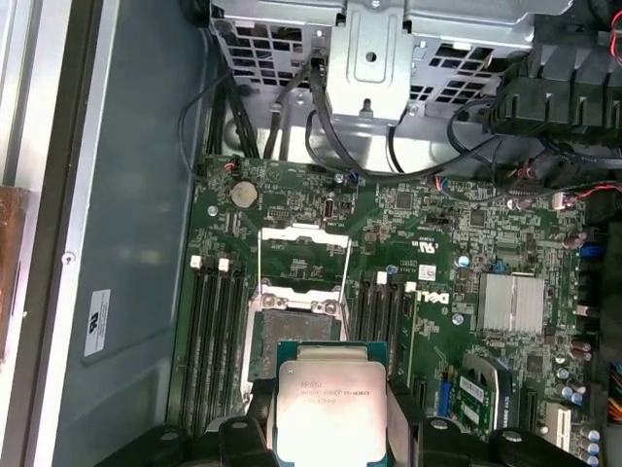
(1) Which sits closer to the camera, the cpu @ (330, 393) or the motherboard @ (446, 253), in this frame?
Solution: the cpu
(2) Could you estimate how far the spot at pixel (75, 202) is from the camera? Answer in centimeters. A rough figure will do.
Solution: 15 cm
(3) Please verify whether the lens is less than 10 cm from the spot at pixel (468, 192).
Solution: no
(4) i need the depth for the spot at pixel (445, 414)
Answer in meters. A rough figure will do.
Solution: 0.28 m
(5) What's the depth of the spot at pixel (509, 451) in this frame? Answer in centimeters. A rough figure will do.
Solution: 10 cm
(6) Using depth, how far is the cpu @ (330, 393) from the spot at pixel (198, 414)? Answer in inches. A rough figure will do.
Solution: 7 in
